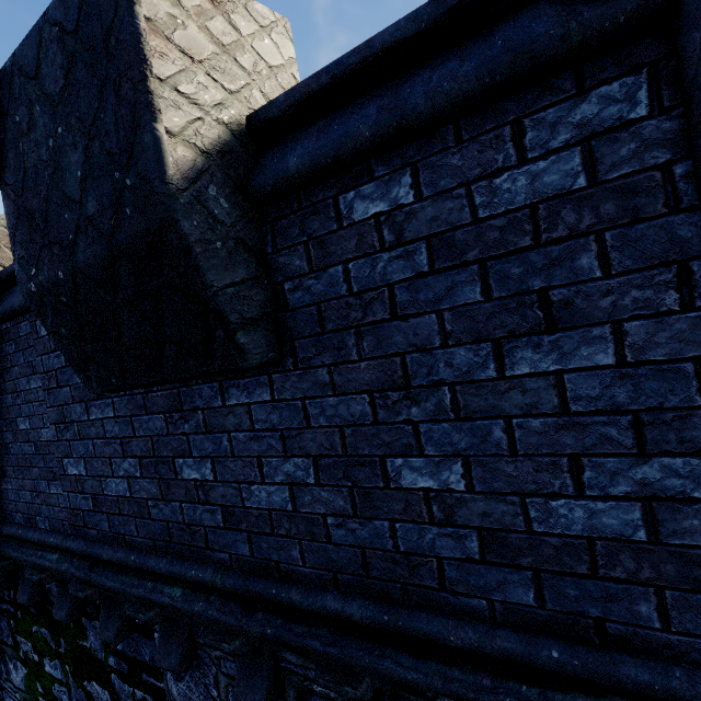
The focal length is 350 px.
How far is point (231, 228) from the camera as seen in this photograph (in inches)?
63.1

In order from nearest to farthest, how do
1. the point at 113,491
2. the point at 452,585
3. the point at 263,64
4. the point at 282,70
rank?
the point at 452,585
the point at 263,64
the point at 282,70
the point at 113,491

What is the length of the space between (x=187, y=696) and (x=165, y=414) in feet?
10.2

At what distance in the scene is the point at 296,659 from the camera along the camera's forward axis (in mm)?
2666

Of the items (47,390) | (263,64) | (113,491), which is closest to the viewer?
(263,64)

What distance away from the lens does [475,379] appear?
54.3 inches

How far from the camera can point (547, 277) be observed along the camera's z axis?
124cm

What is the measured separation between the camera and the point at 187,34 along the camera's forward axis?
155 centimetres

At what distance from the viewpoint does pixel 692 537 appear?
3.67 feet

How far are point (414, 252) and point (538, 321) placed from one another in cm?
54

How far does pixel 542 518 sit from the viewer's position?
4.32 ft

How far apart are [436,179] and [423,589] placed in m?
1.76

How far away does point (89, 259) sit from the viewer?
1624 mm

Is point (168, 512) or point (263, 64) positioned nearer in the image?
point (263, 64)

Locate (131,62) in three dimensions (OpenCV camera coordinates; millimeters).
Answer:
(-843, -1110, 1353)

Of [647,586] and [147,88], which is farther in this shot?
[147,88]

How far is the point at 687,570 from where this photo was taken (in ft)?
3.72

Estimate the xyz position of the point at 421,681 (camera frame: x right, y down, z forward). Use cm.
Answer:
(34, 160, 169)

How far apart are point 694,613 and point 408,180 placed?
180 centimetres

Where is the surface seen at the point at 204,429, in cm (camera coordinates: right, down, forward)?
(-90, 49, 215)

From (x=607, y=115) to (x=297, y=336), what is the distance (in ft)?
4.69

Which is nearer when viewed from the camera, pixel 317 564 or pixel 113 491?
pixel 317 564

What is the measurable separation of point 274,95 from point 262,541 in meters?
2.61
